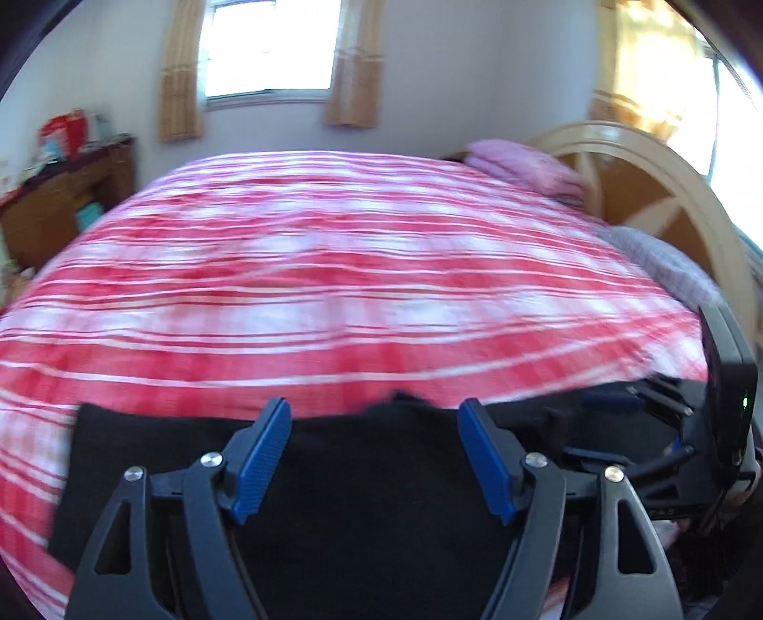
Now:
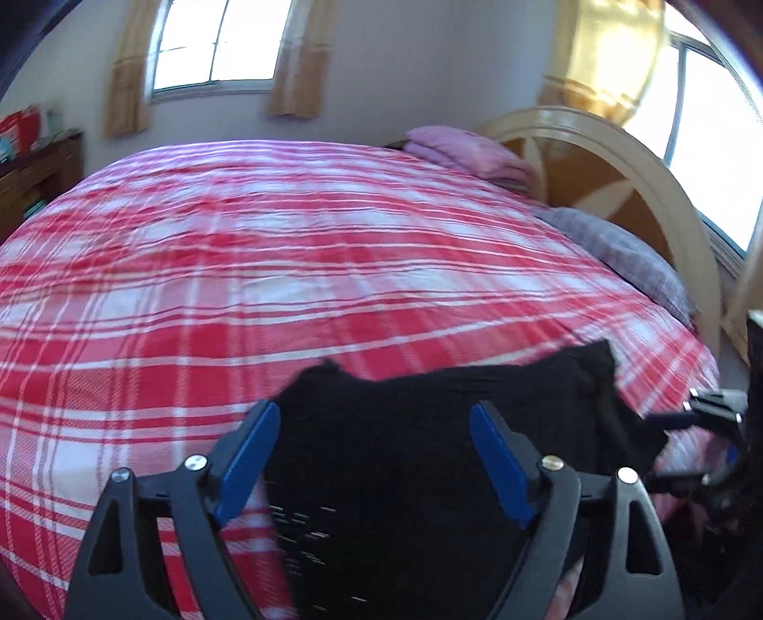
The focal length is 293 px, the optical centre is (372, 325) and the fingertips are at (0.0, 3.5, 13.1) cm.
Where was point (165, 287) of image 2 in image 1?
[325, 305]
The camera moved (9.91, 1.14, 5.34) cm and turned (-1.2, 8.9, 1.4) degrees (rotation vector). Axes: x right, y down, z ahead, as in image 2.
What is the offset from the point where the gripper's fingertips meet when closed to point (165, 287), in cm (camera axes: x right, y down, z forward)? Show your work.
Same point in image 1: (325, 305)
Lens distortion: too large to triangulate
Depth by eye ≈ 22.4 cm
Right of the camera ≈ -19.6 cm
Down from the camera ≈ -3.5 cm
From the fingertips = (right, down, depth) - fingertips = (-19.6, -3.5, 22.4) - (0.0, 3.5, 13.1) = (-19.6, -7.0, 9.3) cm
Between the fingers? no
